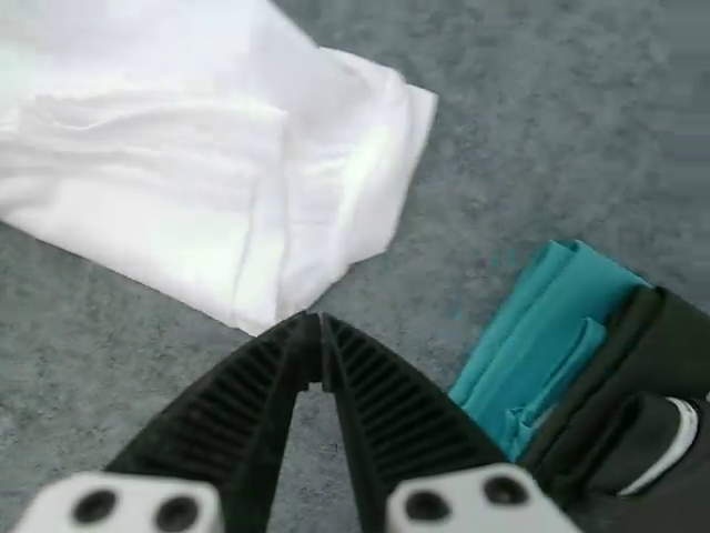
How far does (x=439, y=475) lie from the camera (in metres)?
0.080

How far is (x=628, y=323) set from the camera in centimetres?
22.5

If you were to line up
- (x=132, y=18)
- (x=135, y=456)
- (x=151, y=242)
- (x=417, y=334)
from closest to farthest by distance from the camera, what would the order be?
(x=135, y=456) → (x=132, y=18) → (x=151, y=242) → (x=417, y=334)

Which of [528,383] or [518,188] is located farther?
[528,383]

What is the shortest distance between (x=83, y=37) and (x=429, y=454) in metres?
0.196

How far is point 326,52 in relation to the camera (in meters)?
0.200

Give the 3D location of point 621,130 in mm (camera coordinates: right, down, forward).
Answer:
(119, -56, 219)

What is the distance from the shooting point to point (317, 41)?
0.652 feet

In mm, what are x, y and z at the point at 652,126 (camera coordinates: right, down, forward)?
(133, -58, 219)

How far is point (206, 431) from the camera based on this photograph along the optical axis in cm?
9.0

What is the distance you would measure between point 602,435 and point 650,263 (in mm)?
84

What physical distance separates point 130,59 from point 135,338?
118 mm

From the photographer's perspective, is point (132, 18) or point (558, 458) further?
point (558, 458)

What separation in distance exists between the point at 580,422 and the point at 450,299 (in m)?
0.080

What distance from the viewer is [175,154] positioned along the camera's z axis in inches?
8.14

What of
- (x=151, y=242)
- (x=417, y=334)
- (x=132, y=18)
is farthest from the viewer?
(x=417, y=334)

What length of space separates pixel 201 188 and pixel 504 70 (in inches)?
5.30

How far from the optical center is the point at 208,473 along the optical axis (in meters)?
0.081

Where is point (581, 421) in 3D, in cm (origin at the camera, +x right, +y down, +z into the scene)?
(10.7, 7.4, 23.0)

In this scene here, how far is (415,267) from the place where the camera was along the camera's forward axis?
23.0cm

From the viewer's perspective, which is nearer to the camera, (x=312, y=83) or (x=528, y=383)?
(x=312, y=83)

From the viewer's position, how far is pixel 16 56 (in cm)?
19.2
